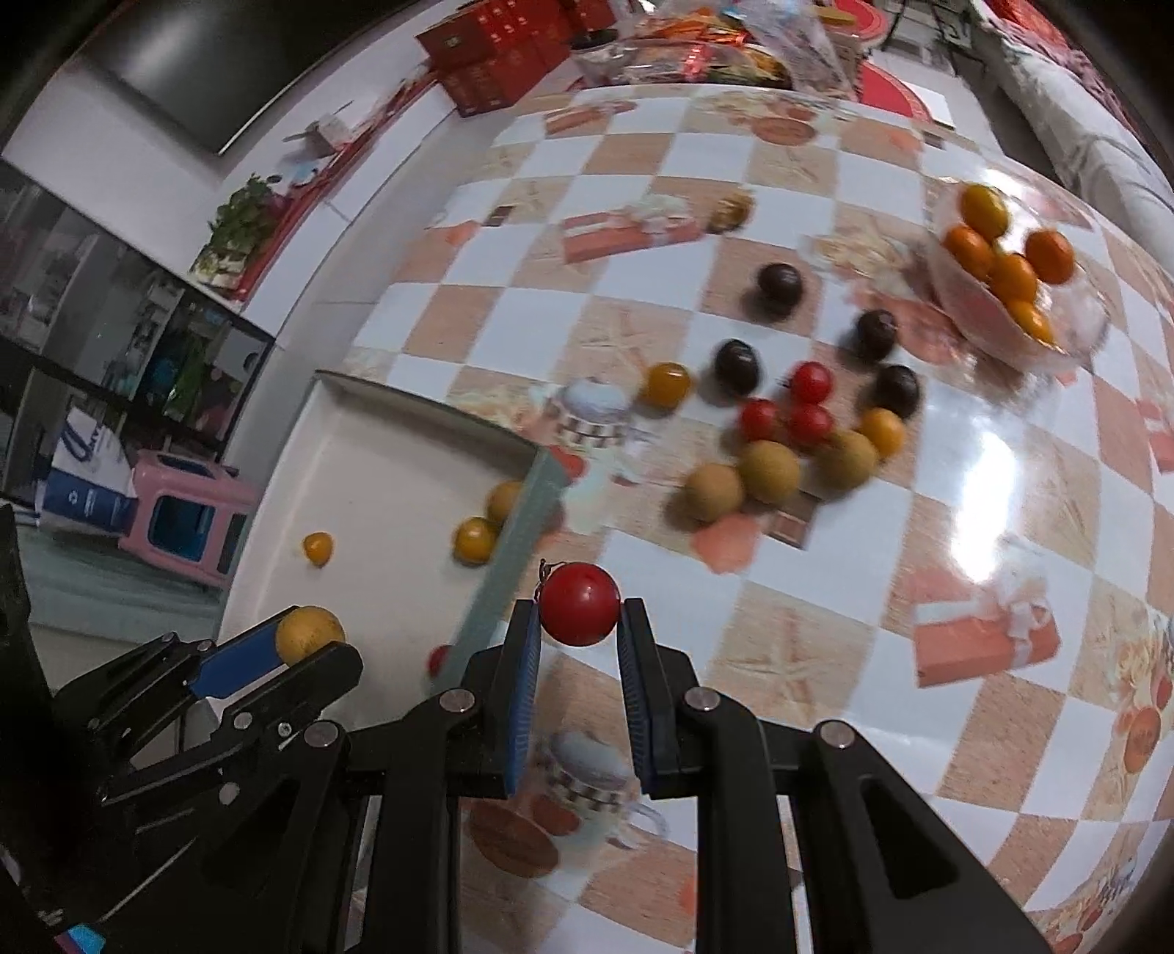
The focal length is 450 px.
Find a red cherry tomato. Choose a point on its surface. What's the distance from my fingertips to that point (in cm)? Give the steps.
Where the fingertips would meet: at (580, 626), depth ≈ 12.9 cm
Red cherry tomato: at (577, 597), depth ≈ 11.6 cm
Forward = object depth - fingertip depth = 11.6 - 12.9 = -1.3 cm
Right of the fingertips ≈ -0.1 cm
Down from the fingertips ≈ -1.2 cm
Straight-line distance = √(forward² + right² + down²) = √((-1.3)² + (-0.1)² + (-1.2)²) = 1.8 cm
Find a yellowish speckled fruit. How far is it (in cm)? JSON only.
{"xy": [307, 627], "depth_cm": 13.1}
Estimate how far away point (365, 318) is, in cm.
126.0
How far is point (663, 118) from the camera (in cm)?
27.8
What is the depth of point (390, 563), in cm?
24.7
